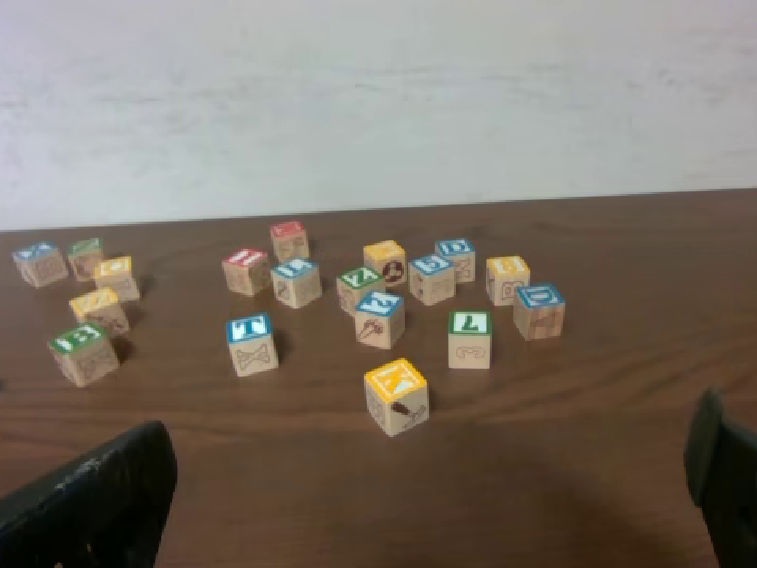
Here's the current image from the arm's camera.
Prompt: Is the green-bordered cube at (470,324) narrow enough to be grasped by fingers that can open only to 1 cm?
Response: Nope

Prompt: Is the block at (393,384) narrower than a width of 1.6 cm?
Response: Nope

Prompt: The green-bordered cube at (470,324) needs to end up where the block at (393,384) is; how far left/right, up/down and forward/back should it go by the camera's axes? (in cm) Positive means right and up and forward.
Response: [-5, -3, -5]

